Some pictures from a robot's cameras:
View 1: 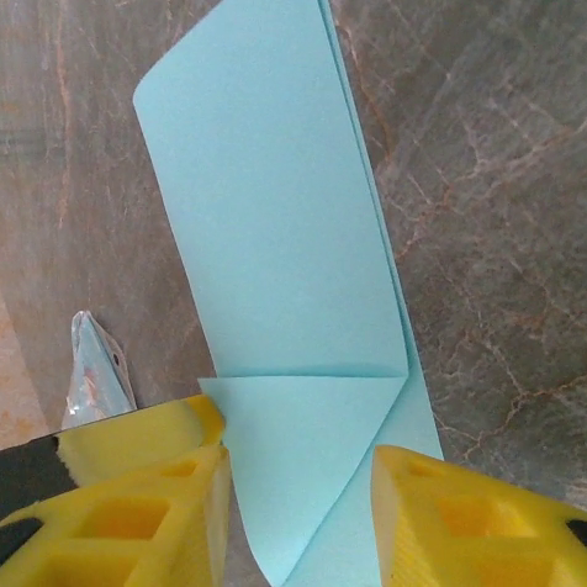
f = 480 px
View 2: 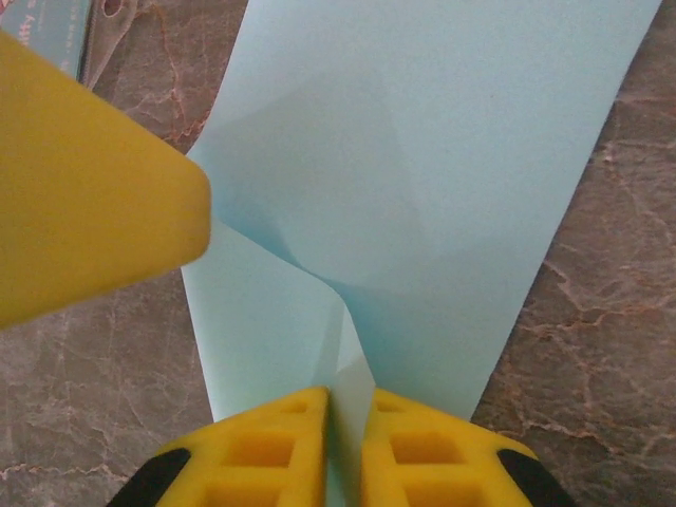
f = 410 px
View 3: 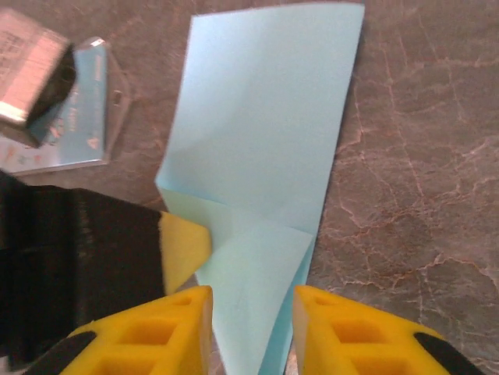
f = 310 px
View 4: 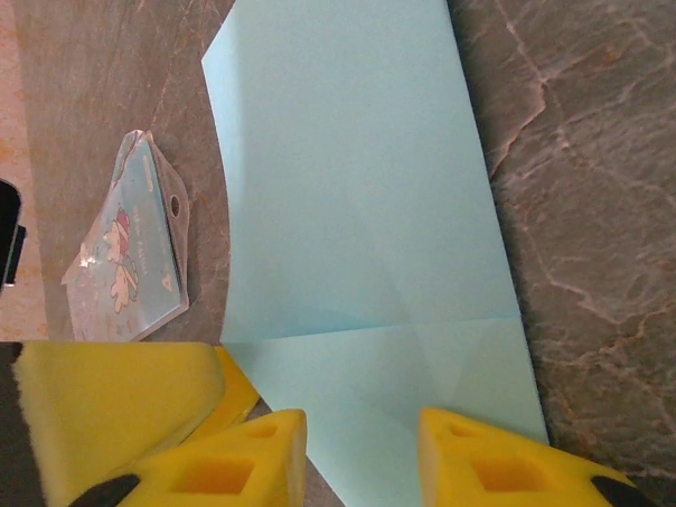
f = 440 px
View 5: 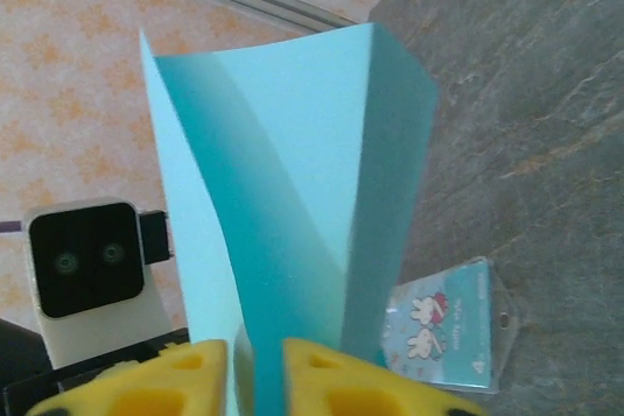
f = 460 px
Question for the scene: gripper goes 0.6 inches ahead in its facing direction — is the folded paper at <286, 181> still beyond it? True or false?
true
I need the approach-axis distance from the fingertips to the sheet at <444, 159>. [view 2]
0.9 inches
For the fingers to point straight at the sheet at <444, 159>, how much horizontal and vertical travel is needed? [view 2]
right 0.9 inches; up 2.0 inches
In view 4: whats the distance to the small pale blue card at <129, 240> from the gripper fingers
7.1 inches
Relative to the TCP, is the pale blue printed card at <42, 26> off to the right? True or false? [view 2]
false
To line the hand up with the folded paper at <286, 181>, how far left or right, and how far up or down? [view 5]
right 0.3 inches; up 1.0 inches
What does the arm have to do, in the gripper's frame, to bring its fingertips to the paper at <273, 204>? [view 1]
left 0.3 inches; up 1.3 inches; forward 2.6 inches
